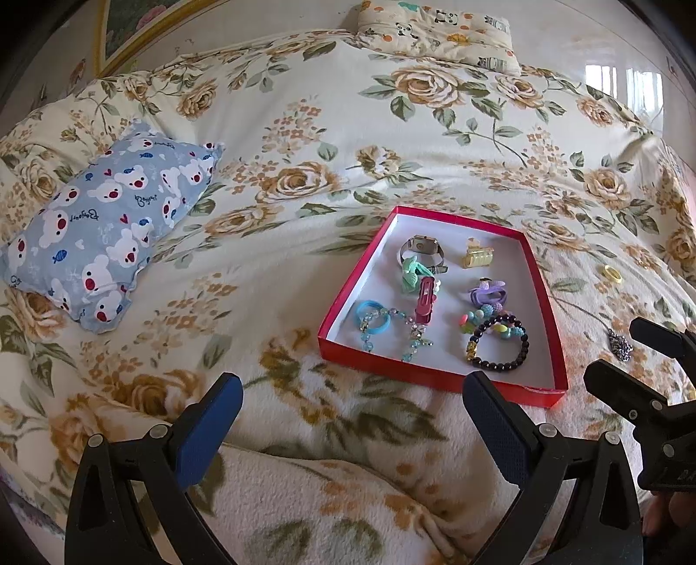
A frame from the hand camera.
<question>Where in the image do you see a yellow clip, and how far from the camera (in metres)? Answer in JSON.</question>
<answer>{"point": [477, 257], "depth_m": 0.342}</answer>
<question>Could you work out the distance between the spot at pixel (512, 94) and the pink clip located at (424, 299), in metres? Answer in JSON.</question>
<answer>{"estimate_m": 0.706}</answer>
